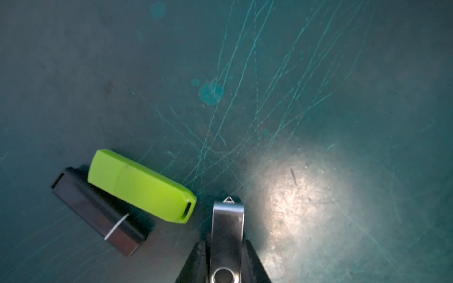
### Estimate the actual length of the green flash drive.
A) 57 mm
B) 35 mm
A

